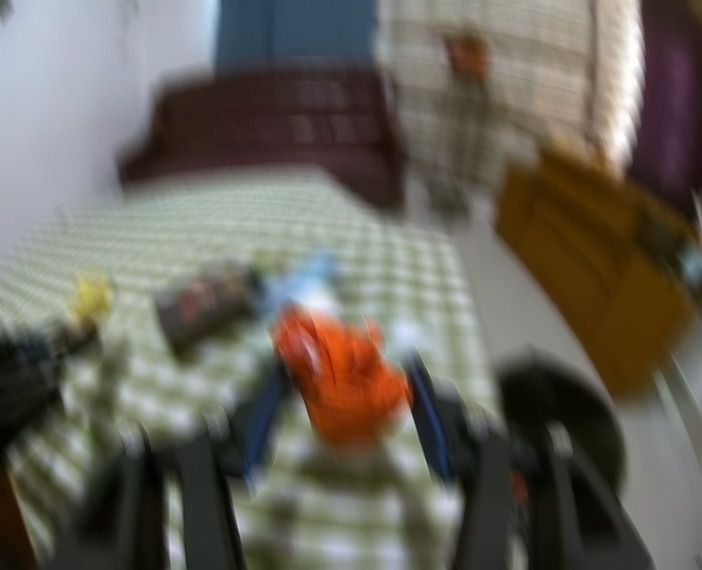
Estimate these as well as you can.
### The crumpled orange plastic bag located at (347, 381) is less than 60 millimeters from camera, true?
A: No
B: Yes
A

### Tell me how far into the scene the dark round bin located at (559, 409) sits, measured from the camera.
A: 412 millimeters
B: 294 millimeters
B

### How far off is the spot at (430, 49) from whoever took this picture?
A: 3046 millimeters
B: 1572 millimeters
B

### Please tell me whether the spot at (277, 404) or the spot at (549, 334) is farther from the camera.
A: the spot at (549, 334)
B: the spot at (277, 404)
A

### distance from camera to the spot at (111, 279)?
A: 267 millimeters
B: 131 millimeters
A

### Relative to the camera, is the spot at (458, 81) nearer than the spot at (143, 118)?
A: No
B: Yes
B

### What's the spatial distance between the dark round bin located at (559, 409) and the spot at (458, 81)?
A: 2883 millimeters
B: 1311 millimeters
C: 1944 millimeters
C

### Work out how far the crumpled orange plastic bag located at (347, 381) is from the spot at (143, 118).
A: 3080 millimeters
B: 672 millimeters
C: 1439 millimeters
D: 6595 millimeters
A

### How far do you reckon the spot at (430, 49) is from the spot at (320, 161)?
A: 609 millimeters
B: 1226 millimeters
B

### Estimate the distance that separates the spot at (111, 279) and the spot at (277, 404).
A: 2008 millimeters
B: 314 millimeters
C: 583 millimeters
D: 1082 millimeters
B

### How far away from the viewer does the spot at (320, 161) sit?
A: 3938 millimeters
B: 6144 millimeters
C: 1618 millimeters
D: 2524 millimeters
C

